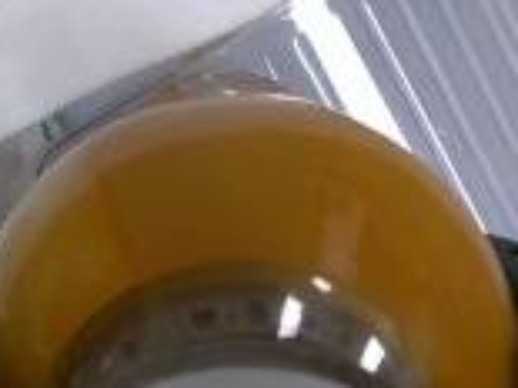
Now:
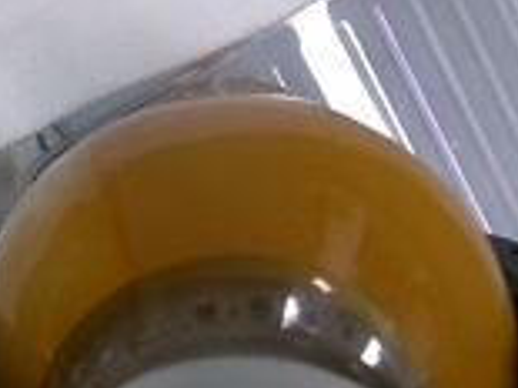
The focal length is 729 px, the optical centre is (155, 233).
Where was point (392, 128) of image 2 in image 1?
[386, 124]
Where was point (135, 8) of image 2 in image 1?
[131, 5]
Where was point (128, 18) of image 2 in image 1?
[125, 14]
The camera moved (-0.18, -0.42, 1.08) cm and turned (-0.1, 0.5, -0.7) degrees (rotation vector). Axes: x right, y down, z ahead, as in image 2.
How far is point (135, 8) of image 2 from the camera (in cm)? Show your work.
Same point in image 1: (131, 5)
Lens distortion: small
With the camera's turn undone = (131, 5) rotated by (0.1, -0.5, 0.7) degrees = (127, 3)
Shift in x = 127 - 135 = -8 px, too small to triangulate
Depth by eye ~ 12.0 cm
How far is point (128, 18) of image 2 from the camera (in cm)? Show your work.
Same point in image 1: (125, 14)
Lens distortion: small
With the camera's turn undone = (125, 14) rotated by (0.1, -0.5, 0.7) degrees = (121, 12)
Shift in x = 121 - 128 = -7 px, too small to triangulate
Depth by eye ~ 12.0 cm
